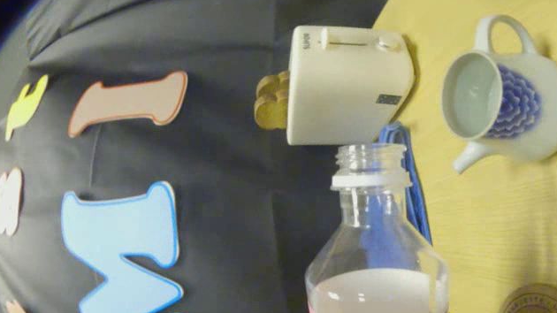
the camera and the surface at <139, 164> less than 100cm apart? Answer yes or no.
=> Yes.
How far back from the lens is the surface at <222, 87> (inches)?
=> About 21.6in.
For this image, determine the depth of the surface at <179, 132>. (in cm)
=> About 53.0cm.
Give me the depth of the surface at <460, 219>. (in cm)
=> About 26.6cm.
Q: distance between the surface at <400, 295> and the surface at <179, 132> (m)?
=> About 0.521m.
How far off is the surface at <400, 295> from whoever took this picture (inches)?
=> About 3.1in.
